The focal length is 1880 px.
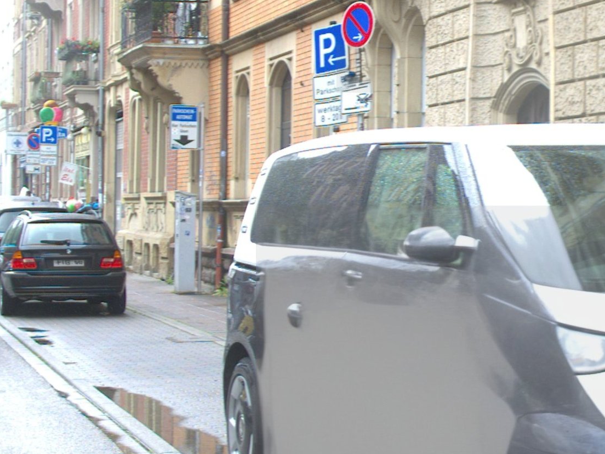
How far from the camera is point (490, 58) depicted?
61.6ft

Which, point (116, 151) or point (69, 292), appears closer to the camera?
point (69, 292)

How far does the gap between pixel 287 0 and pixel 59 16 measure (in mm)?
35697

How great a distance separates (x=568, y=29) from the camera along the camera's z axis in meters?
16.6

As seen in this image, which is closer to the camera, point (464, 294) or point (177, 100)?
point (464, 294)

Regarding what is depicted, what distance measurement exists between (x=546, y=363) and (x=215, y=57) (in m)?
26.4

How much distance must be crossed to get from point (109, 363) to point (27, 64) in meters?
60.8

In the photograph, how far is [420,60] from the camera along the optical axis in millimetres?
21422

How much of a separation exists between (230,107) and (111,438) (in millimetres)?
20007

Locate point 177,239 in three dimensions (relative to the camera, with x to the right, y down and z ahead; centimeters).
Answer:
(-242, 25, 3667)

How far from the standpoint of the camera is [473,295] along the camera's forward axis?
22.8ft

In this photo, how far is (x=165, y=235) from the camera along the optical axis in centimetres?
3869

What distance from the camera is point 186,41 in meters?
34.4

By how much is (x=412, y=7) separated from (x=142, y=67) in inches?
728

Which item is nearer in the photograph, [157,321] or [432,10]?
[432,10]

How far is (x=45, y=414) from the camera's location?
14.1 metres

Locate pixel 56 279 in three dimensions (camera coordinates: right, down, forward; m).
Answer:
(-3.31, 0.70, 25.50)

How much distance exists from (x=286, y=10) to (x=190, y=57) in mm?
4446

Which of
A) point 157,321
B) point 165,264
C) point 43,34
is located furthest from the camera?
point 43,34

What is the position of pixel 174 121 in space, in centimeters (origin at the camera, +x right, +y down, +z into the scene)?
(-259, -213, 3821)

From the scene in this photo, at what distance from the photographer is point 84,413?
13997 mm

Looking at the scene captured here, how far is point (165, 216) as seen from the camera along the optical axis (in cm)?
3937

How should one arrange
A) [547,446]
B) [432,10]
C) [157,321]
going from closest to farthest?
[547,446] < [432,10] < [157,321]
